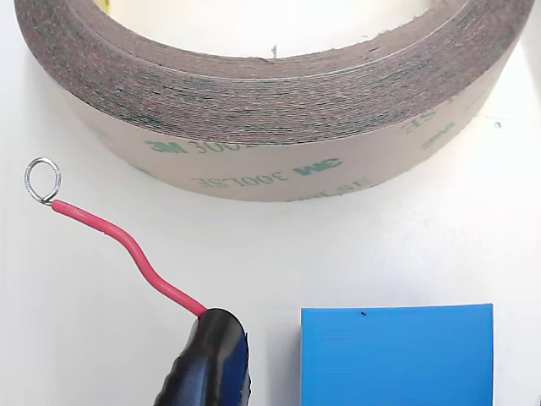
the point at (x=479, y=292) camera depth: 7.7 in.
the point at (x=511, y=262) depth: 7.8 in.
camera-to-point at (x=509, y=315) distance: 7.6 in.
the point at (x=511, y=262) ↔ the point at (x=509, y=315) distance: 0.8 in.
